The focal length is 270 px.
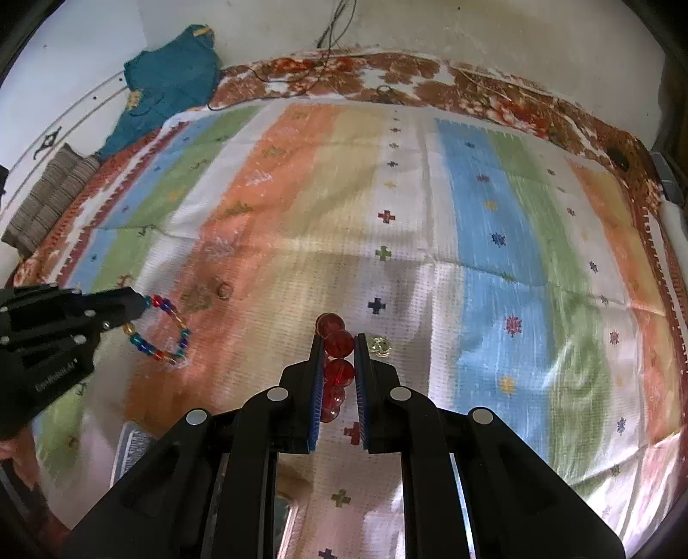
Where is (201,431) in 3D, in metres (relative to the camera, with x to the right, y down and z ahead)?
(-0.040, 0.042, 0.057)

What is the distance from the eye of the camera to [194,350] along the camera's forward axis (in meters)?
0.226

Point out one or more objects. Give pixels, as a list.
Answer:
- small clear ring (380, 345)
- red bead bracelet (337, 357)

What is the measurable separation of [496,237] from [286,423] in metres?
0.311

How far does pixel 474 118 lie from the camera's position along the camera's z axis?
47.2 cm

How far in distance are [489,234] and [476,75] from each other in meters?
0.624

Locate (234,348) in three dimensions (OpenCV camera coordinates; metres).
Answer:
(-0.102, 0.063, 0.229)

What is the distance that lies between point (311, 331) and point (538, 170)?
0.500m

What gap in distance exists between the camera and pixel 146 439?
0.469ft

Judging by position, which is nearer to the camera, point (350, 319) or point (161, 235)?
point (350, 319)

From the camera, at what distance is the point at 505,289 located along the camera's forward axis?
244mm

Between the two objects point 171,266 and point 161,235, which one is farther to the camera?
point 161,235

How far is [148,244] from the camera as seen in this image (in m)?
0.296

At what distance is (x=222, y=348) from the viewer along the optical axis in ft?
0.751

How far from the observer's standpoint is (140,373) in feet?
0.669

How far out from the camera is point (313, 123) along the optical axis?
436mm

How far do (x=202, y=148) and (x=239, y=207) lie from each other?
23.9 cm

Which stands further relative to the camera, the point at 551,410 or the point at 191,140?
the point at 191,140
